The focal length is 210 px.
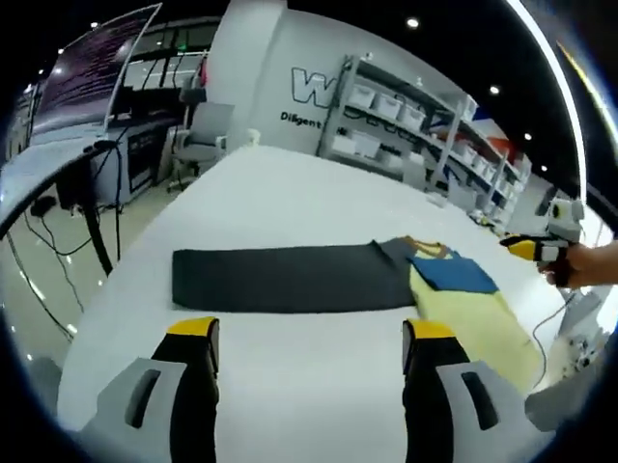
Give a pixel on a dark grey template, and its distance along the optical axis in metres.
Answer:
(290,278), 0.243 metres

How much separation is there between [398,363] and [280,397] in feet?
0.414

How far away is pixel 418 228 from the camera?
0.544 m

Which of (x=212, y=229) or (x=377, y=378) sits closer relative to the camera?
(x=377, y=378)

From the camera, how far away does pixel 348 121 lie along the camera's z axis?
2.420m

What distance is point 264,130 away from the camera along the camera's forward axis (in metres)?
2.334

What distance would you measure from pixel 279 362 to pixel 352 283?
15.0cm

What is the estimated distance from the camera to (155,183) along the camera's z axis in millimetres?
1776

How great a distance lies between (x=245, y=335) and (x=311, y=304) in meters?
0.082

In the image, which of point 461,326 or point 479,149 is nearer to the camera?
point 461,326

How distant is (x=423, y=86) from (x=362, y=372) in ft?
11.457

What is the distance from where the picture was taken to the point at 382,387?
0.144 metres

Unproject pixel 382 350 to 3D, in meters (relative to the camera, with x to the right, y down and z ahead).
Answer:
(0.074, 0.127, 0.182)

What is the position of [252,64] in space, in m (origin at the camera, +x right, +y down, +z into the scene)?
(-0.688, -1.900, 1.681)

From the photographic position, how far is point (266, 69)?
1910 mm

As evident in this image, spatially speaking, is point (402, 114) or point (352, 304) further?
point (402, 114)

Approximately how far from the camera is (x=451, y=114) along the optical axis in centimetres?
197.9

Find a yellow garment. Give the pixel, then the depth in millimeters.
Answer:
(478, 313), 266 millimeters

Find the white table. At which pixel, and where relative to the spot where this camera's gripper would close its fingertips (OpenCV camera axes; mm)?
[290, 193], offset (-51, -140, 354)

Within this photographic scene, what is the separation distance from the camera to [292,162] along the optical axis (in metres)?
0.767
